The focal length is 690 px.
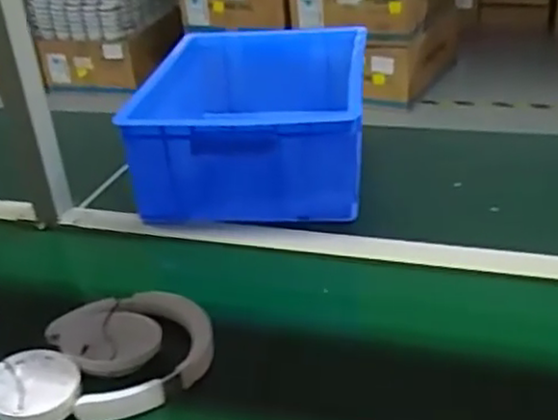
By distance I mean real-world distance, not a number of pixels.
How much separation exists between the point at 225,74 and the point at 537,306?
60.0cm

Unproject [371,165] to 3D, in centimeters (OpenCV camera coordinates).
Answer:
(13.2, -6.4, 98.7)

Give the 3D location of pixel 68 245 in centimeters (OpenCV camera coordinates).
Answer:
(-29.5, 4.9, 96.8)

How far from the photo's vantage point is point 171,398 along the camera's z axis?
25.04 inches

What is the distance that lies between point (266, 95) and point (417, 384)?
52.9cm

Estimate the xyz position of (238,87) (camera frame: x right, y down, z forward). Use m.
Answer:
(-0.069, -0.206, 1.159)

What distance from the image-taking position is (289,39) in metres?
1.148

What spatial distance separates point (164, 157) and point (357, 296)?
0.330m

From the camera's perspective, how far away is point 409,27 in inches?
111.42

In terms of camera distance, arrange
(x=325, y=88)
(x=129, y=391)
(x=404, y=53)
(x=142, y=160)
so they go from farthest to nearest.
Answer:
(x=404, y=53)
(x=325, y=88)
(x=142, y=160)
(x=129, y=391)

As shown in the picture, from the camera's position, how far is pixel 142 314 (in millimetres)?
717

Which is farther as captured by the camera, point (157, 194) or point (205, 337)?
point (157, 194)

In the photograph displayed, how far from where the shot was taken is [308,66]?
1.162 metres

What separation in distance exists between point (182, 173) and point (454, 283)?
390mm

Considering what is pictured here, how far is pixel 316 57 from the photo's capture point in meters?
1.156

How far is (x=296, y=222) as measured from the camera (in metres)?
0.880

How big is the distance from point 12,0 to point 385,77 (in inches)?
88.70

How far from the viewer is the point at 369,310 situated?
96.0cm

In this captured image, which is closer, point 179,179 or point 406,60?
point 179,179

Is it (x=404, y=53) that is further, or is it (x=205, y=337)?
(x=404, y=53)

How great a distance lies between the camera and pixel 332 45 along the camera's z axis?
3.764ft

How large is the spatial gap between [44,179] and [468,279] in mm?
569

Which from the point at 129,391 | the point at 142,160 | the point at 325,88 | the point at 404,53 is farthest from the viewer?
the point at 404,53
